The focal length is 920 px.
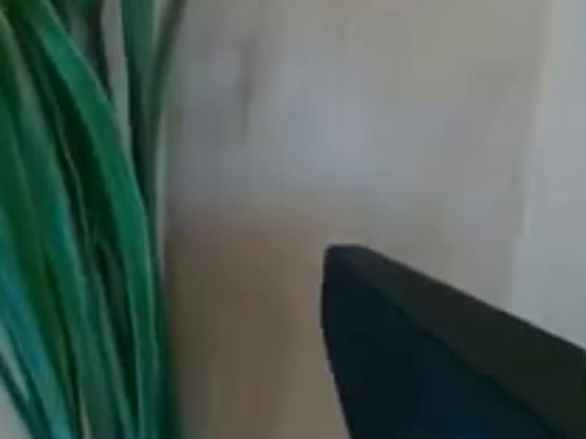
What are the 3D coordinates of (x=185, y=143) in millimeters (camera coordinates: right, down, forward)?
(-15, -11, 128)

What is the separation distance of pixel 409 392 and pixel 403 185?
5.0 centimetres

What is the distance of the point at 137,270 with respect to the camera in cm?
11.8

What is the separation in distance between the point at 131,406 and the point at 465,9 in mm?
73

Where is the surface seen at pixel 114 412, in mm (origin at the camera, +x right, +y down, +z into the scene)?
(-23, 25, 120)

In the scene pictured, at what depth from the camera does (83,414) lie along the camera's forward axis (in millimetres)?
118

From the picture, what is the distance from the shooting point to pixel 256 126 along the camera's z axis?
0.429ft

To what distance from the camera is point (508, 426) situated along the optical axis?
0.257 ft

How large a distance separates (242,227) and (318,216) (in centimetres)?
1.1

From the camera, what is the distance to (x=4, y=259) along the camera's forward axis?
4.17 inches

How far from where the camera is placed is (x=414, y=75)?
137 mm

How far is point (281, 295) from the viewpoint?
134mm

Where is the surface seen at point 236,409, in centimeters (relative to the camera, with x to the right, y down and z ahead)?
(-0.8, 2.6, 13.3)

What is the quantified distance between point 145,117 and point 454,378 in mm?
57

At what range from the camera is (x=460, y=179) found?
0.461 feet

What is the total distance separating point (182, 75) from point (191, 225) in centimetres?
2.1

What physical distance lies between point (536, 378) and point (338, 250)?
0.112ft

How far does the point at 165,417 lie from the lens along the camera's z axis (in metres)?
0.126
